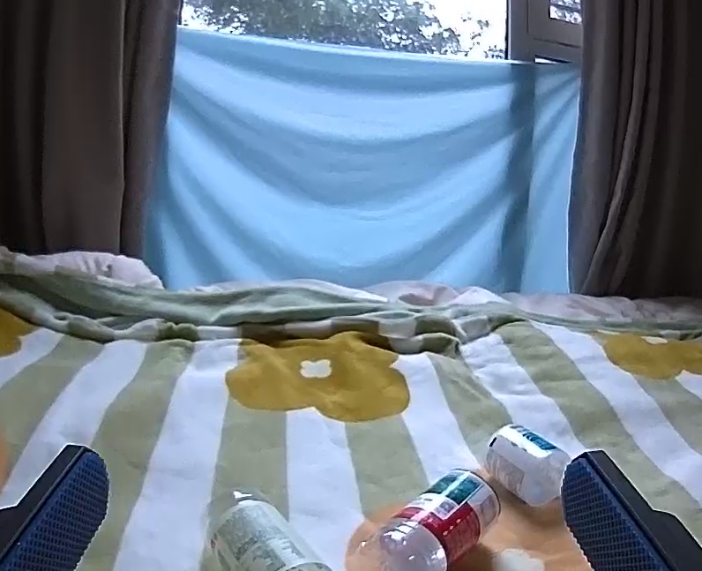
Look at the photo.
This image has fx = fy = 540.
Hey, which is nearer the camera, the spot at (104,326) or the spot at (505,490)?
the spot at (505,490)
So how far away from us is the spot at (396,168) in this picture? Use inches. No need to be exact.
roughly 50 inches
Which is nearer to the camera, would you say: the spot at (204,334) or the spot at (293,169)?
the spot at (204,334)
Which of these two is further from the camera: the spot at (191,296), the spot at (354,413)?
the spot at (191,296)
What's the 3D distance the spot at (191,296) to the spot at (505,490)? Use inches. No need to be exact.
roughly 22 inches
